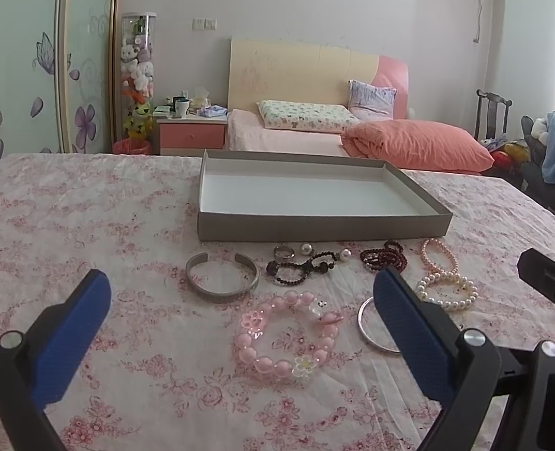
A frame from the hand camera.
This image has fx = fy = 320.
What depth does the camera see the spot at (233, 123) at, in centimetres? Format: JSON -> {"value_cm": 194.8}
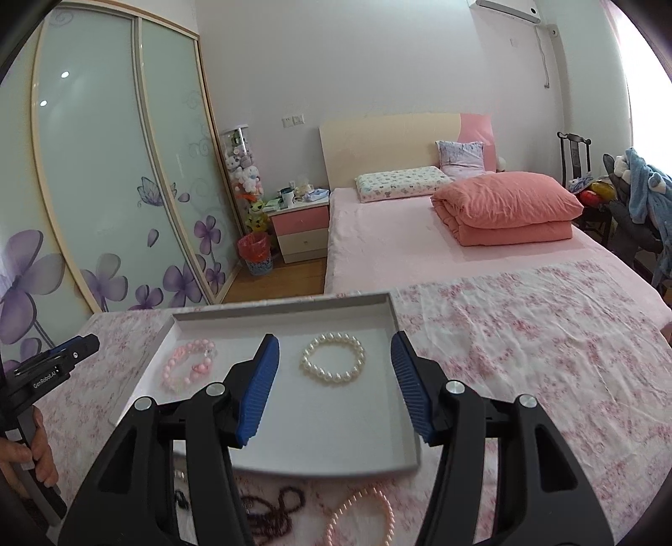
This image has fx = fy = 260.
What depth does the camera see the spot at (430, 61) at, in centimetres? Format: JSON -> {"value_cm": 150.3}
